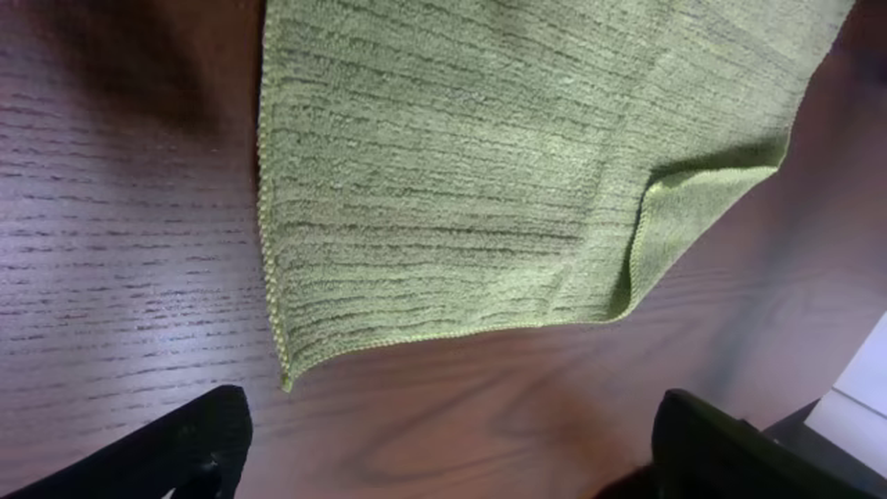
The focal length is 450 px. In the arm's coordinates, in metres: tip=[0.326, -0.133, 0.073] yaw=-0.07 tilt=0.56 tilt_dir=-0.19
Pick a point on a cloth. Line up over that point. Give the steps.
Cloth: at (513, 143)
Where the gripper would land: (319, 243)
Error right in the image ≈ 0.081 m
Error up in the image ≈ 0.025 m
Image right, in the arm's axes = (cos(yaw), sin(yaw)) = (cos(-0.07), sin(-0.07)) = (0.998, -0.070)
Image up, in the arm's axes = (-sin(yaw), cos(yaw)) = (0.070, 0.998)
Move = error right × image right + error up × image up = 0.081 × (0.998, -0.070) + 0.025 × (0.070, 0.998) = (0.083, 0.019) m
New position = tip + move = (0.326, -0.133) + (0.083, 0.019) = (0.409, -0.114) m
Length of the move = √(0.083² + 0.019²) = 0.085 m
Lined up before moving (within 0.02 m)? 0.085 ≥ 0.02, so no
